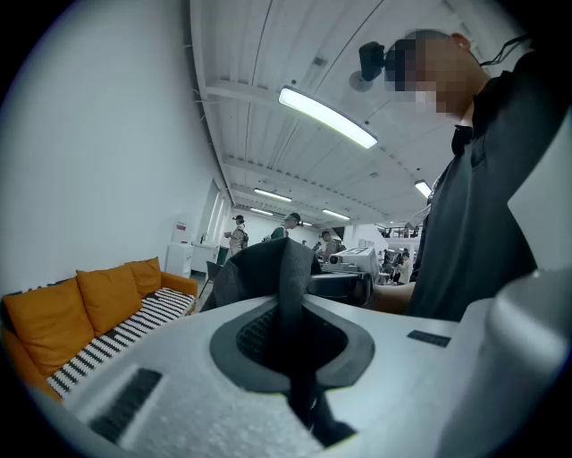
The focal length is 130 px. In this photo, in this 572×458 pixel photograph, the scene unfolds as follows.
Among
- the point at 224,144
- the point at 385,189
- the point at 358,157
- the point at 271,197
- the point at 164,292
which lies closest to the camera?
the point at 164,292

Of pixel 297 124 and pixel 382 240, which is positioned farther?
pixel 382 240

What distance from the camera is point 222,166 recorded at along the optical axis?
2746 mm

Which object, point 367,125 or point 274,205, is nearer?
point 367,125

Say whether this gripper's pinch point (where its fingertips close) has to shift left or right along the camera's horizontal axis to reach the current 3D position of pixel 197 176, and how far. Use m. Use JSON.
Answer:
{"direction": "left", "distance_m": 1.460}

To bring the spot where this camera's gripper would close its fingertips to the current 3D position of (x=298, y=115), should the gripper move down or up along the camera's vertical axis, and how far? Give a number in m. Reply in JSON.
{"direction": "up", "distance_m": 1.341}

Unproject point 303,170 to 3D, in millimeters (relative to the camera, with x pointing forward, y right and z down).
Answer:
(2639, 416, -1204)

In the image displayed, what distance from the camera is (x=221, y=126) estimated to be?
5.554 feet

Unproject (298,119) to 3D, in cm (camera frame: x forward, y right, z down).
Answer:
(141.2, 18.5, -136.6)

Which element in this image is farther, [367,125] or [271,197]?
[271,197]

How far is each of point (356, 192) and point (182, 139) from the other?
11.535ft

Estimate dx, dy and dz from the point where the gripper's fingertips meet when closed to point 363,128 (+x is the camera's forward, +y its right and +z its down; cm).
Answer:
(89.9, 76.1, -102.0)

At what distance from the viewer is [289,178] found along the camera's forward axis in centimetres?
294.9

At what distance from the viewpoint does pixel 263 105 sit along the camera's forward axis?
1191 mm

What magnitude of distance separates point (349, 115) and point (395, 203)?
2.88m

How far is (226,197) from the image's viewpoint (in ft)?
14.62

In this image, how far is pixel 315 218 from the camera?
464.9cm

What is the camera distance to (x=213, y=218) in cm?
398.4

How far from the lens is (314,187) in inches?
123.70

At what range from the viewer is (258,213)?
15.884ft

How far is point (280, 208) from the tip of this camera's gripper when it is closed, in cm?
460.2

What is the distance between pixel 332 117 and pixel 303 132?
736mm

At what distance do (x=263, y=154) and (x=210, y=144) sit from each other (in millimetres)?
987

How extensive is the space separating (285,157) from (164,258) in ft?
8.28

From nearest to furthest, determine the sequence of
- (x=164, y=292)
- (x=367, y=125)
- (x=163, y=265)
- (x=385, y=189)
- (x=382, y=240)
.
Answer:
1. (x=164, y=292)
2. (x=367, y=125)
3. (x=163, y=265)
4. (x=385, y=189)
5. (x=382, y=240)

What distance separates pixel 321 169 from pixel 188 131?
2276 mm

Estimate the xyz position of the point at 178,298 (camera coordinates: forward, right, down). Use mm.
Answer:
(993, -980, 651)
